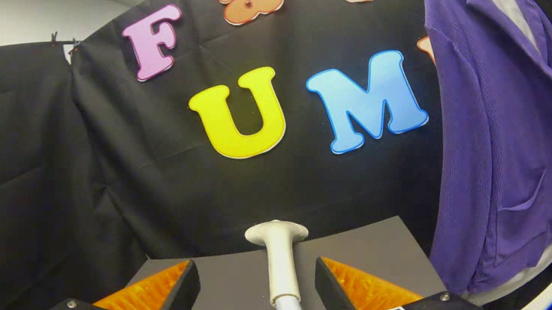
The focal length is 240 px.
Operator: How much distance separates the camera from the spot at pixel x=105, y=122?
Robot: 28.9 inches
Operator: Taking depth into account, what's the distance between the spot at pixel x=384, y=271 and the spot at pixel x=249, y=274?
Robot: 7.8 inches
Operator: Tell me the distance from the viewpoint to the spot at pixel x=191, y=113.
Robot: 31.9 inches
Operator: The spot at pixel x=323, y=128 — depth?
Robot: 31.3 inches
